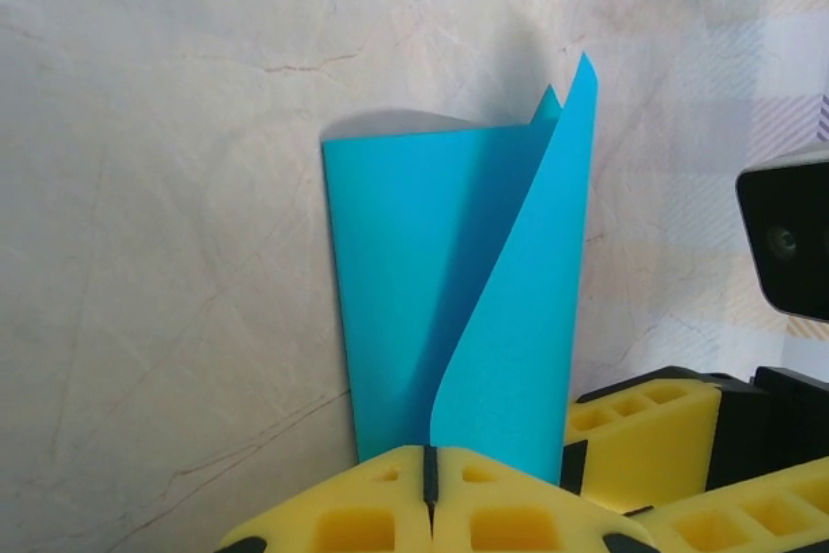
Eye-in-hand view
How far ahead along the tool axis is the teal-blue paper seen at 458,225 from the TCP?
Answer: 2.0 centimetres ahead.
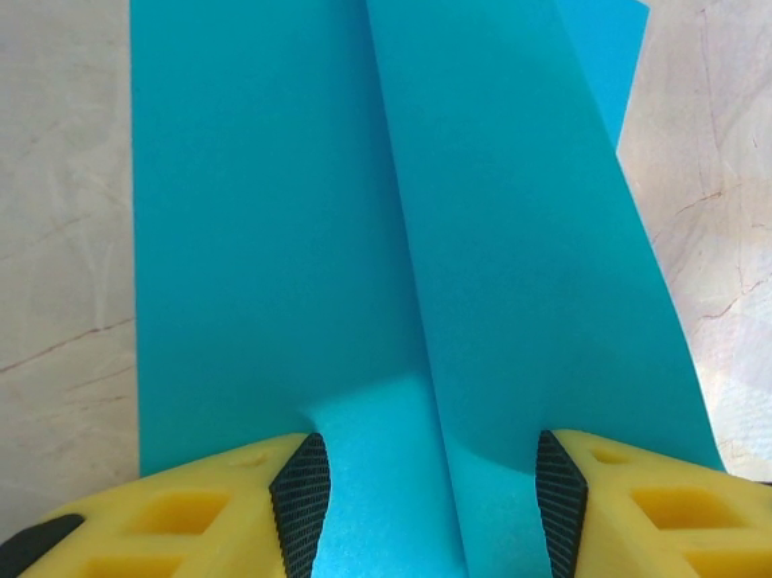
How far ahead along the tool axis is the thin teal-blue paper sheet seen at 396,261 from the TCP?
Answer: 1.1 centimetres ahead.
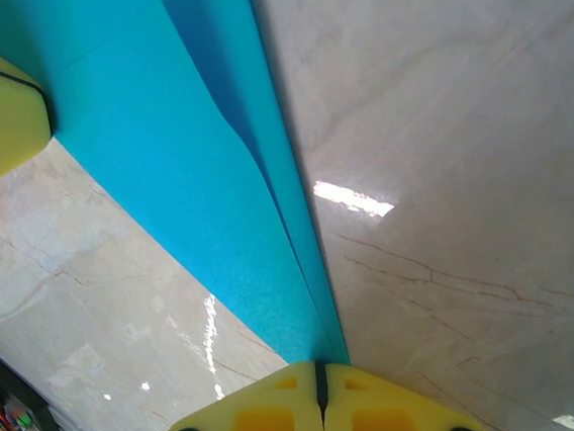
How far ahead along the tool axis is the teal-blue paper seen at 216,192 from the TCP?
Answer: 0.9 centimetres ahead.
